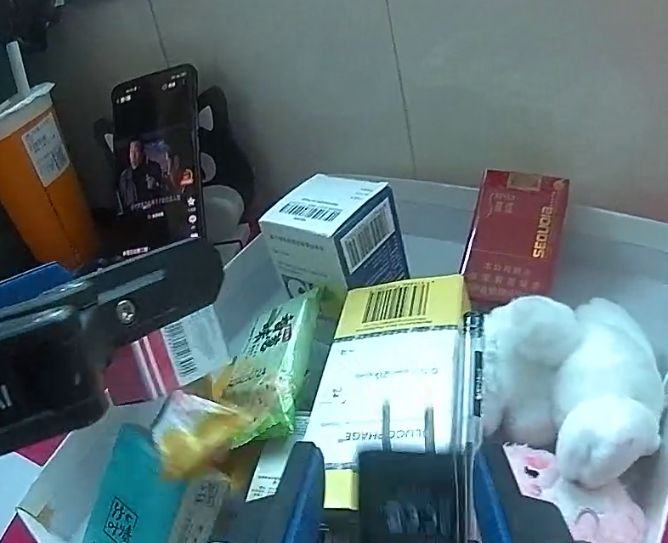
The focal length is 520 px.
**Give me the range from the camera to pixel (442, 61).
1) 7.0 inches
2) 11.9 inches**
2

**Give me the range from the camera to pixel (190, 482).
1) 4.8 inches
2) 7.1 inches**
2

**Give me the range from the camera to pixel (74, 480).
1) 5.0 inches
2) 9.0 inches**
2

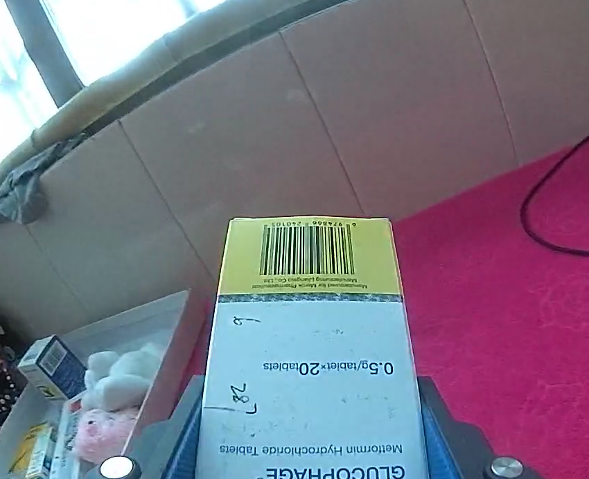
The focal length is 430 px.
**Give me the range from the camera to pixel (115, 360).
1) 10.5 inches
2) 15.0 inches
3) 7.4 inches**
2

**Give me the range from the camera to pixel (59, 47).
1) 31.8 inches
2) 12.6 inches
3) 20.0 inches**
3

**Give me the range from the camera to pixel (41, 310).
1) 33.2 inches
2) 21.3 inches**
2

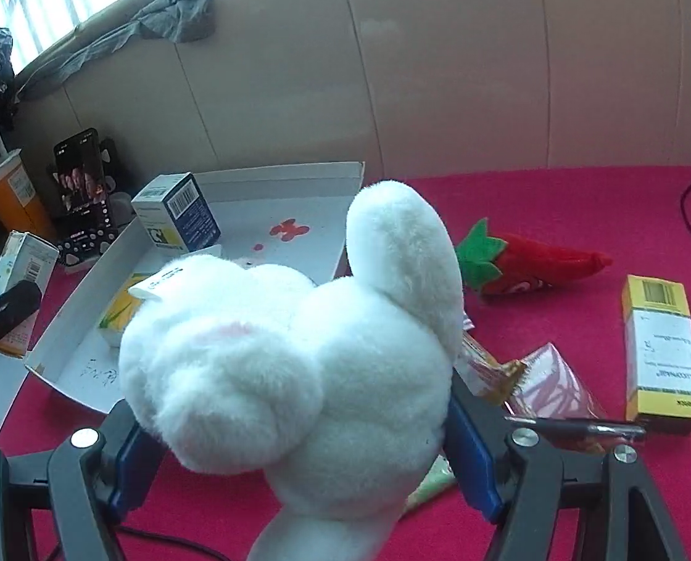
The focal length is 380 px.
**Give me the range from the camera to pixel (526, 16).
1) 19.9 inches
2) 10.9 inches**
2

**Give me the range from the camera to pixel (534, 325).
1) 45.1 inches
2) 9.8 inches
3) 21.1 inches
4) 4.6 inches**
2

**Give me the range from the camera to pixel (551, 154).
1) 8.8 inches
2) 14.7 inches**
2

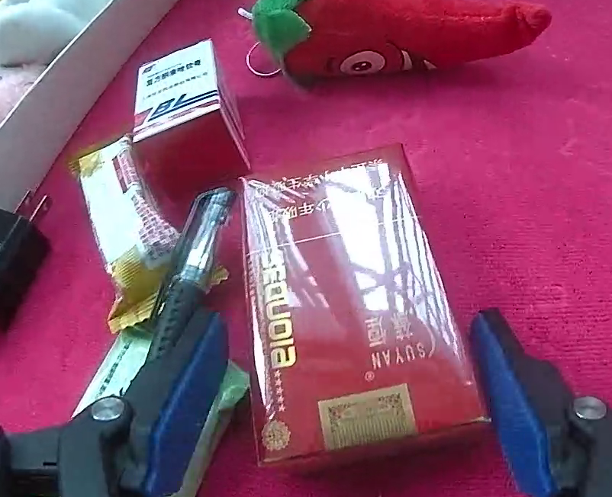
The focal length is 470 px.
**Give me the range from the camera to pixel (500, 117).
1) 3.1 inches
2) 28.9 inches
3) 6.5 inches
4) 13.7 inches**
3

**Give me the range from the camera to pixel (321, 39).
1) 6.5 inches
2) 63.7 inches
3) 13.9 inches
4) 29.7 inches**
1

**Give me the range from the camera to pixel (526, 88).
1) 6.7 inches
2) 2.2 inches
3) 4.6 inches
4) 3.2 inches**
1

